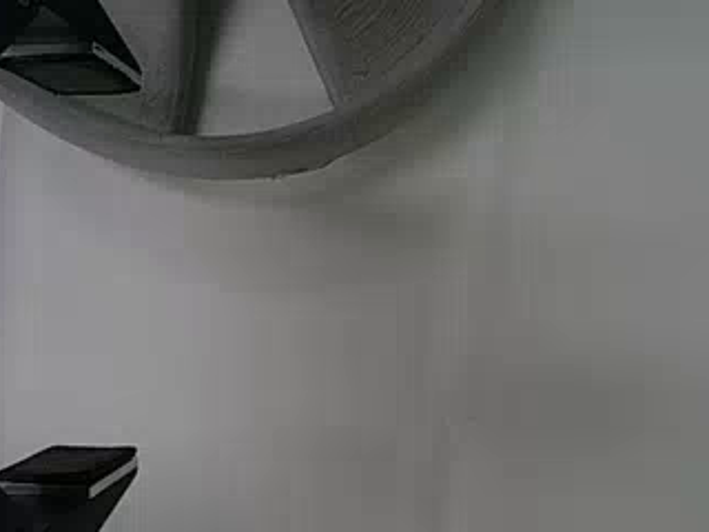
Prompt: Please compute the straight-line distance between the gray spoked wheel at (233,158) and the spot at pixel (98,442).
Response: ~0.171 m.

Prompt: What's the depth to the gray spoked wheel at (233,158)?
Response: ~0.202 m.

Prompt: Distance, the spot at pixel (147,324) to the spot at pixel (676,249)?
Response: ~0.276 m.

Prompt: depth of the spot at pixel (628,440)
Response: ~0.241 m.

